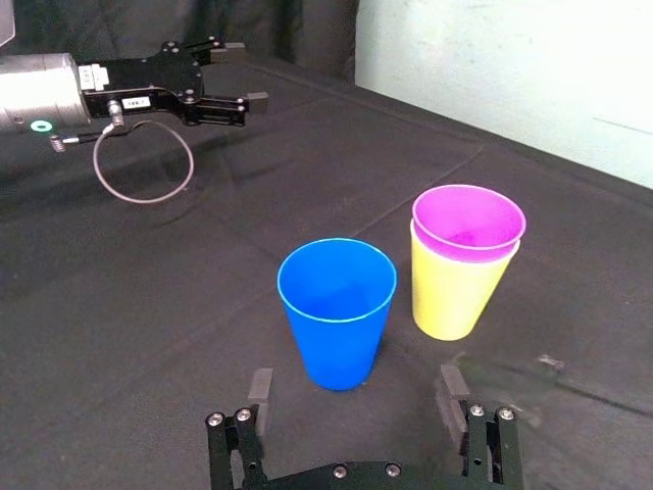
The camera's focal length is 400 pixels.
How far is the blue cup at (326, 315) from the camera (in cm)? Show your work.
True size ≈ 9.0 cm
Edges: (309, 374), (349, 238)
Size in the image = sqrt((349 - 309)^2 + (374 - 238)^2) = 142 px
Distance from the camera = focal length * true size / size in the image = 400 * 9.0 / 142 = 25.4 cm
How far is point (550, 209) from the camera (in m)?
0.392
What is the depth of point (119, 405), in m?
0.252
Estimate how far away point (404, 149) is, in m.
0.491
